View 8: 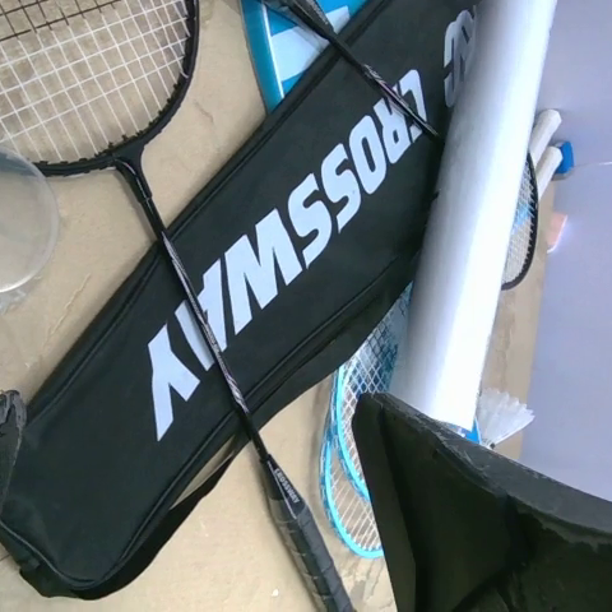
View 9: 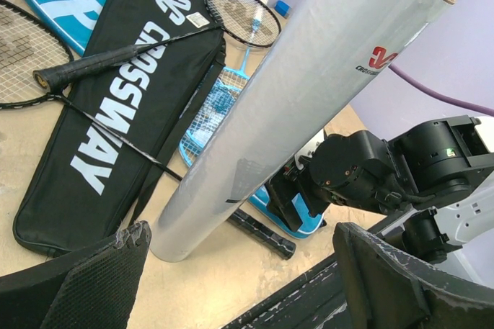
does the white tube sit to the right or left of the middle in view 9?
Right.
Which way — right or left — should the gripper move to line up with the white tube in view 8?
Right.
